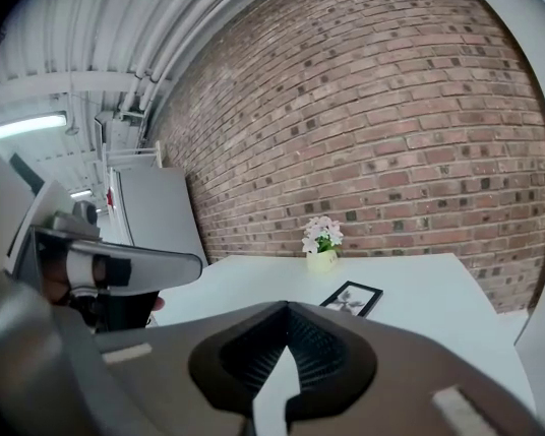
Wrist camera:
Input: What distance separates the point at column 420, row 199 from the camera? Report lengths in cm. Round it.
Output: The camera is 39 centimeters from the point at column 420, row 199.
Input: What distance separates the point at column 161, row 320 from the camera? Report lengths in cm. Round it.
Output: The camera is 42 centimeters from the point at column 161, row 320.
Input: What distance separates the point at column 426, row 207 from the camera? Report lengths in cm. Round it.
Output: The camera is 38 centimeters from the point at column 426, row 207.
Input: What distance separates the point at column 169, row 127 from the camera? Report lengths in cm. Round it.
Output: The camera is 137 centimeters from the point at column 169, row 127.
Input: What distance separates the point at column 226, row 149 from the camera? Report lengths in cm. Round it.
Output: The camera is 90 centimeters from the point at column 226, row 149.
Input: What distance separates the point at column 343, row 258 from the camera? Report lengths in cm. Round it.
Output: The camera is 57 centimeters from the point at column 343, row 258.
